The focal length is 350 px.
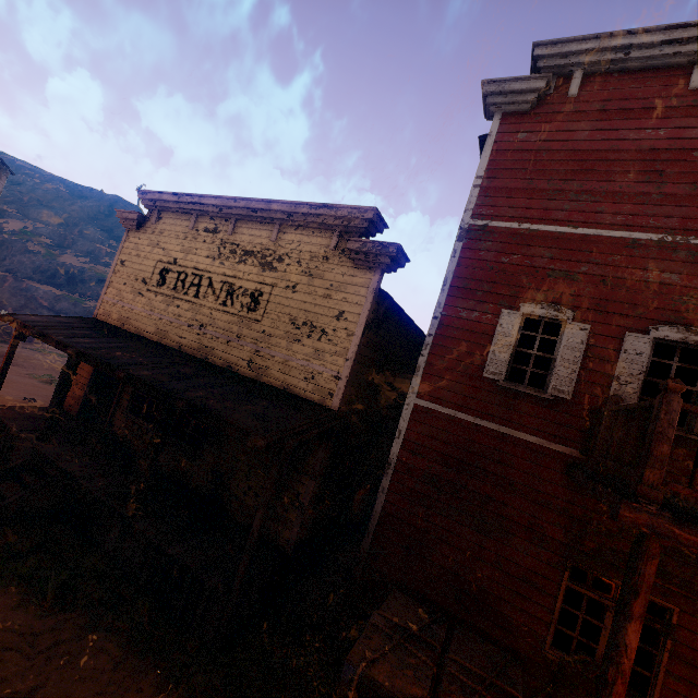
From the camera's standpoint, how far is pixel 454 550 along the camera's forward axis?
21.1 ft

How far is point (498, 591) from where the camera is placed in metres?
6.02

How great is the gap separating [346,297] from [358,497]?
20.5 ft

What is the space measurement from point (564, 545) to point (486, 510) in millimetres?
1242

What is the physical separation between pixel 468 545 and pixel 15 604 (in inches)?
297

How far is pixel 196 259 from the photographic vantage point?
35.0 ft

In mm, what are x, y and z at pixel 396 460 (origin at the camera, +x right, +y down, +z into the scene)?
(973, 2292, 7156)

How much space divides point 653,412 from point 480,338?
379 centimetres

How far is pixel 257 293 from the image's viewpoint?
939 centimetres

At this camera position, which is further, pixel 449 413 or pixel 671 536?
pixel 449 413

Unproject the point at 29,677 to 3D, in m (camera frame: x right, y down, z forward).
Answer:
(-4.24, 4.37, 4.64)

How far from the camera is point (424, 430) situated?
7.04m

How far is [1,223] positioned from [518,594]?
2309 inches

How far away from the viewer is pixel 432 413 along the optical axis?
23.1ft

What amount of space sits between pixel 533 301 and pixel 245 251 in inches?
293

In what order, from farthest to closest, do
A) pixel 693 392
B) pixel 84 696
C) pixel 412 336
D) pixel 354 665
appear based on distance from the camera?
pixel 412 336 → pixel 693 392 → pixel 84 696 → pixel 354 665

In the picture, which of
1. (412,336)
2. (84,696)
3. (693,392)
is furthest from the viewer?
(412,336)

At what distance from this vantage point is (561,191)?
22.6ft

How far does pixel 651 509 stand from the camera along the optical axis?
296 cm

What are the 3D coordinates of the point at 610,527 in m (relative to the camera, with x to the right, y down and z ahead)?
(4.18, 2.86, 5.59)

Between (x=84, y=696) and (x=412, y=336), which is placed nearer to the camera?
(x=84, y=696)

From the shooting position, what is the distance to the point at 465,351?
7.03m

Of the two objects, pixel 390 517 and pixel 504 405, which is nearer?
pixel 504 405
